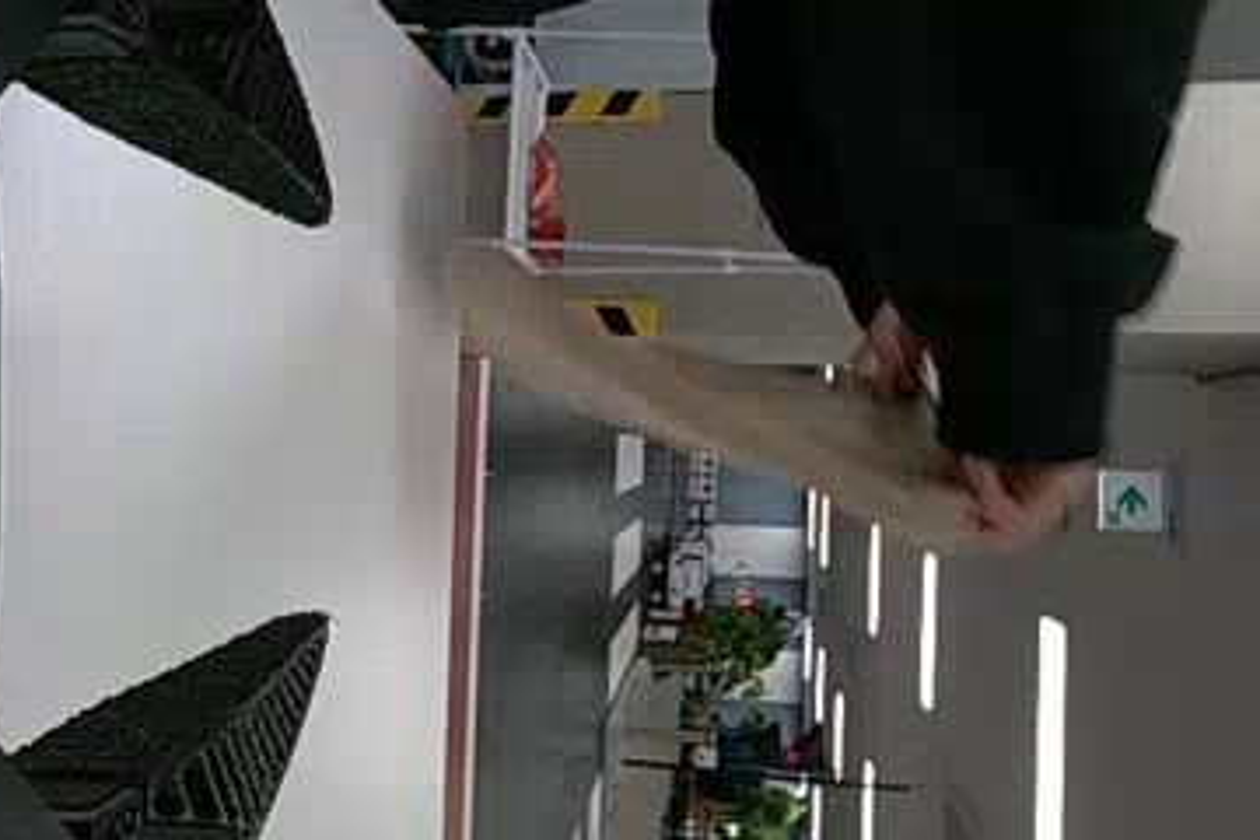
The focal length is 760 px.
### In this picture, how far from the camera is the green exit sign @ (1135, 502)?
About 282 centimeters.

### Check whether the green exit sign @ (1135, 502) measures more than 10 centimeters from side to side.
Yes.

